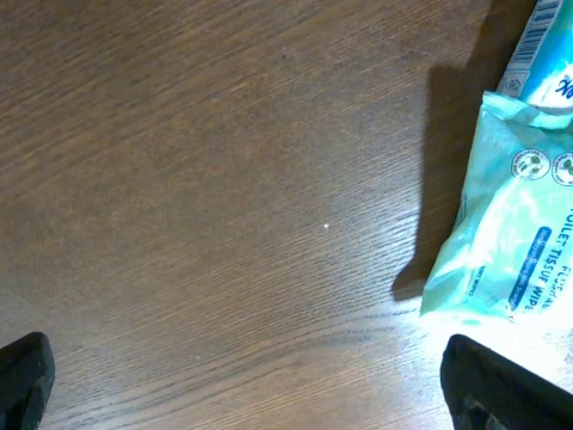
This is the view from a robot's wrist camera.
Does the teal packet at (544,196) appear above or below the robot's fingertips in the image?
above
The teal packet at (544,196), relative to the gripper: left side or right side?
right
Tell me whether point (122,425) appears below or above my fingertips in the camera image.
below
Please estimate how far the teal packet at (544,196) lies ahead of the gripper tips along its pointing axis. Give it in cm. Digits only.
8.6
